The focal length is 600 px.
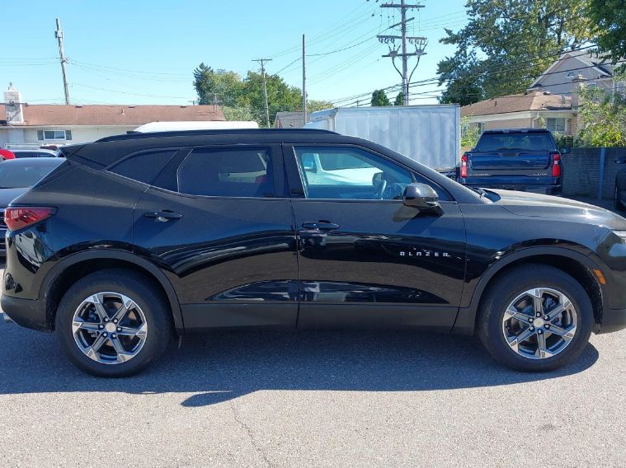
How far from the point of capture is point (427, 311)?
4371 millimetres

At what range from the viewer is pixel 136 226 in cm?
434

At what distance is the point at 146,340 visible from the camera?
4391 millimetres

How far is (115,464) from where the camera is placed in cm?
328

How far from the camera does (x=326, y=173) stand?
4.69 meters

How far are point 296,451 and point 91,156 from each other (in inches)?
108

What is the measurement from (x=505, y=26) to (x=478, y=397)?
54566 millimetres

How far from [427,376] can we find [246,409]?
1.36m

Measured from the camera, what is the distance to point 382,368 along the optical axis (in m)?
4.57

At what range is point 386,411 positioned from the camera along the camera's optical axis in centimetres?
385

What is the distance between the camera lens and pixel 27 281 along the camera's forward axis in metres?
4.43

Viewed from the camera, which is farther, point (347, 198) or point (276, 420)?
point (347, 198)

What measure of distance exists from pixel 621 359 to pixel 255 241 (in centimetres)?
299

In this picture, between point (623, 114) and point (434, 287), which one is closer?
point (434, 287)

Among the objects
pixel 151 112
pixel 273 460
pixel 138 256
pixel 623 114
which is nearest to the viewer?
pixel 273 460

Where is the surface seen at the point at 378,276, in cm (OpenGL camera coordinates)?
(48, -31, -434)

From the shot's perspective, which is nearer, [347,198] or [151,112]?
[347,198]

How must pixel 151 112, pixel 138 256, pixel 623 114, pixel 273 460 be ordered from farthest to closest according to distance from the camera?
pixel 151 112 > pixel 623 114 > pixel 138 256 > pixel 273 460

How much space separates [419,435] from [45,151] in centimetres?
1633

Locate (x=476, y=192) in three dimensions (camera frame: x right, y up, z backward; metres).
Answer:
(1.30, 0.33, -4.78)

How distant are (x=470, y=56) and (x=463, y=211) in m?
54.8

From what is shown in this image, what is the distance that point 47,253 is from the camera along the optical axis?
4.36 metres

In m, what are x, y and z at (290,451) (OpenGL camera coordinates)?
(-0.13, -1.23, -3.39)
